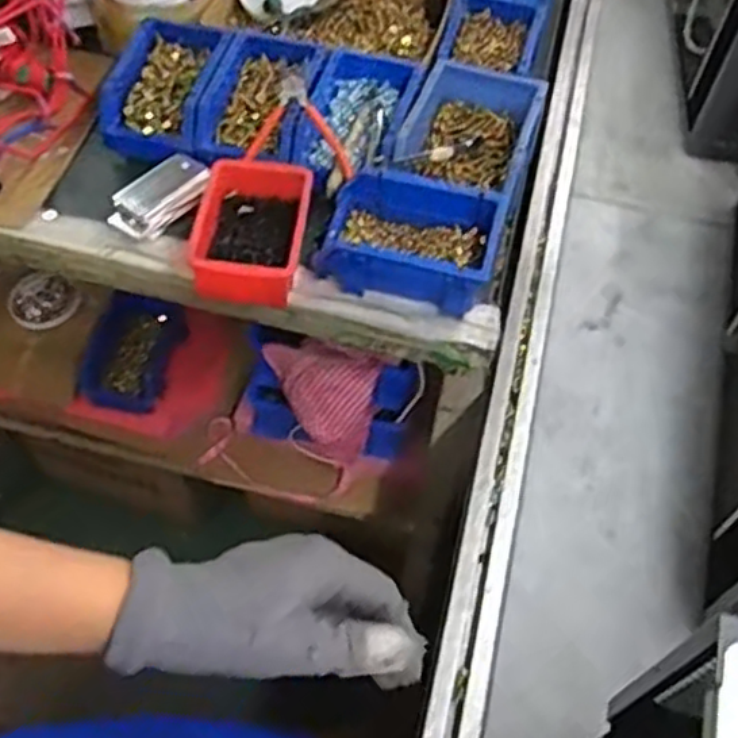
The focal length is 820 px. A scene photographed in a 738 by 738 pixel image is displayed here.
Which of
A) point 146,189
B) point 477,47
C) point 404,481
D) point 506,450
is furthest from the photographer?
point 404,481

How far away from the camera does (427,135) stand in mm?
854

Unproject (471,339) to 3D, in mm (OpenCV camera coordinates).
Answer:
(93, -27, 748)

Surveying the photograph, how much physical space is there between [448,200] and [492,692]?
16.75 inches

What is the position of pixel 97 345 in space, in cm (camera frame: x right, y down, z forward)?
(-37.4, -3.3, 112.8)

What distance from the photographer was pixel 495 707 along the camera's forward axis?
1.993 ft

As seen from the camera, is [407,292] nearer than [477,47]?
Yes

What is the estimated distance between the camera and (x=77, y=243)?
785 millimetres

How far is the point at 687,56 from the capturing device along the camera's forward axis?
104.7cm

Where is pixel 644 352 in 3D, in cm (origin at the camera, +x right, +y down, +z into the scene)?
(26.1, -1.6, 78.5)

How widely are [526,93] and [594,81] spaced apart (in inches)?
7.70

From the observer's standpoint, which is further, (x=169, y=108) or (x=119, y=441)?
(x=119, y=441)

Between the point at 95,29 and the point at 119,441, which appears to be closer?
the point at 95,29

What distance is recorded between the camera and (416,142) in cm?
82.4

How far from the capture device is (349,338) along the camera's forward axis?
78.1 centimetres

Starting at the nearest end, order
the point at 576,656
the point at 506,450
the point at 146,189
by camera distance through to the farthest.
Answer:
1. the point at 576,656
2. the point at 506,450
3. the point at 146,189

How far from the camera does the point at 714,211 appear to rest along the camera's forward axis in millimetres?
890

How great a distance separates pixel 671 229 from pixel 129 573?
0.701 meters

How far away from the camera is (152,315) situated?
1.139 meters

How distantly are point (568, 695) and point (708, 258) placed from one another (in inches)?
18.56

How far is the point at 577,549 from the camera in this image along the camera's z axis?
0.677 metres

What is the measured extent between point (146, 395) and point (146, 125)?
385 millimetres

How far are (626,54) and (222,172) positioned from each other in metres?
0.580
